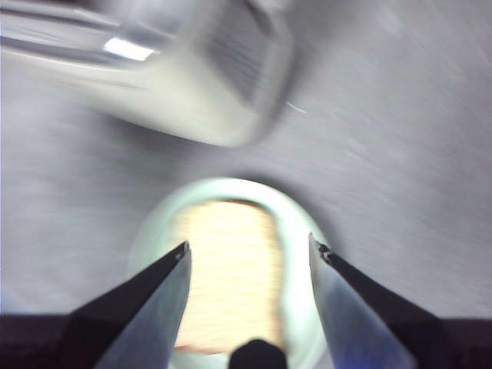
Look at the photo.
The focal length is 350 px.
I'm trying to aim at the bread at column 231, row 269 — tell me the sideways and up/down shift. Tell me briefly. 2.0cm to the left and 13.1cm down, then it's aligned.
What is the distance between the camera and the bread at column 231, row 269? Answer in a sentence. The depth is 34.2cm.
